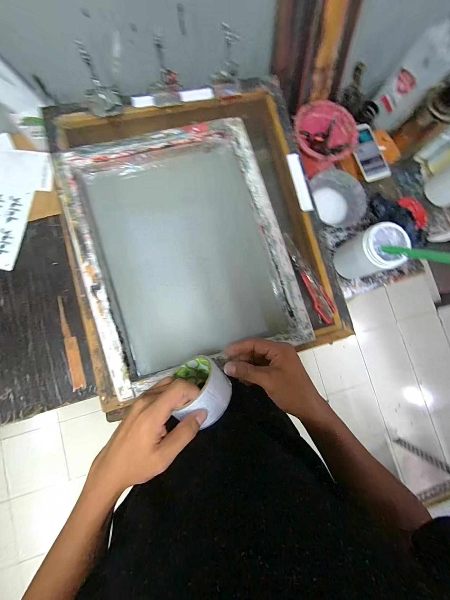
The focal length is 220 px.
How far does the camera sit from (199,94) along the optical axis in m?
0.462

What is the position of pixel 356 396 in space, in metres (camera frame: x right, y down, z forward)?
(0.795, 0.579, 1.328)

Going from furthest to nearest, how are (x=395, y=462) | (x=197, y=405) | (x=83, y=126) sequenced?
(x=395, y=462) → (x=83, y=126) → (x=197, y=405)

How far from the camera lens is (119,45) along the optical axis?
0.455 meters

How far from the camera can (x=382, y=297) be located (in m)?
1.477

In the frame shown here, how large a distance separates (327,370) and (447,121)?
1.195 m

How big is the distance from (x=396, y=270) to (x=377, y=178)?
0.844 feet

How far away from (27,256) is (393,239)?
0.891m

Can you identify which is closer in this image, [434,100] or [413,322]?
[434,100]

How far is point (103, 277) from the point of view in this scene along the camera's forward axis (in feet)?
1.248

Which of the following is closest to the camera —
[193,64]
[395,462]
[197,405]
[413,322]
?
[197,405]

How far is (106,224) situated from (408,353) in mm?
1770

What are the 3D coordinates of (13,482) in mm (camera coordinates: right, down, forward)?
(-1185, 1022, 1235)

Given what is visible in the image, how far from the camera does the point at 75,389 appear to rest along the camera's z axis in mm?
526

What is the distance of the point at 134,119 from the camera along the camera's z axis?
1.545ft

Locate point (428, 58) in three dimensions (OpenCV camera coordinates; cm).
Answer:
(48.6, -57.5, 52.5)

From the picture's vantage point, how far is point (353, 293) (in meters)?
0.612

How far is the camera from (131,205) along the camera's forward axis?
1.426 feet

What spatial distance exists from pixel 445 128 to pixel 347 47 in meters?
0.335

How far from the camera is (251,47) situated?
507 mm

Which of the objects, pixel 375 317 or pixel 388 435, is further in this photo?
pixel 375 317

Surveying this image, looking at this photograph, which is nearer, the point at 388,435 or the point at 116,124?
the point at 116,124

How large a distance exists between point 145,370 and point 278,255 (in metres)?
0.323
